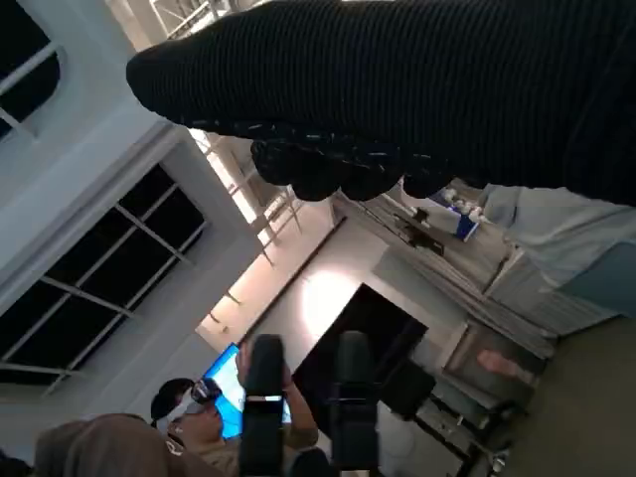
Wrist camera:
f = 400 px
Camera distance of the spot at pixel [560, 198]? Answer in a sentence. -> I'd estimate 97.1 centimeters.
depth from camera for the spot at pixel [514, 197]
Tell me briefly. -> 110.1 centimeters or so.
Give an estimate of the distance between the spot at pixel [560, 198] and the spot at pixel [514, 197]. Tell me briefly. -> Estimated: 14.0 centimeters.
